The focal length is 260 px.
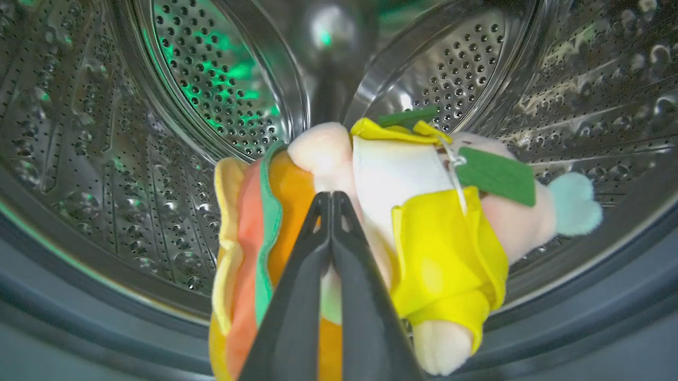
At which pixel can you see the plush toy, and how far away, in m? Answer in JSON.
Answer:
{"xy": [424, 211], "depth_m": 0.093}

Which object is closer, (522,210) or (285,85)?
(522,210)

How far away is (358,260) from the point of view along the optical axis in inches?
2.78

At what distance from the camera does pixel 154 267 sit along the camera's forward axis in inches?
6.67

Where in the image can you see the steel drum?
[80,158]

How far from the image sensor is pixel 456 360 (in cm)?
8.7

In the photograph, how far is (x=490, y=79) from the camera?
14.65 inches

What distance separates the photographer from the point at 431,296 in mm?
89

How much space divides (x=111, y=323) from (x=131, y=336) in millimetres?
12

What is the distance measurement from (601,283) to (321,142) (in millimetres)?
149

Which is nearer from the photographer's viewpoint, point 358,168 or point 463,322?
point 463,322

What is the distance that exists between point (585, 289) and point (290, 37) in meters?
0.37

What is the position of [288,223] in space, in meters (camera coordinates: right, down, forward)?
(-0.020, 0.017, 0.108)

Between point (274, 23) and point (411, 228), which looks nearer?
point (411, 228)

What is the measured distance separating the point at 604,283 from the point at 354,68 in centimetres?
33.8

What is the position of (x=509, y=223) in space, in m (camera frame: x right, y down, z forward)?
(0.064, 0.015, 0.094)

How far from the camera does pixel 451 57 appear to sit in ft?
1.18

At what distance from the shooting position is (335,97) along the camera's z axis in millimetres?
378

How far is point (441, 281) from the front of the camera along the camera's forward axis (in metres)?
0.09
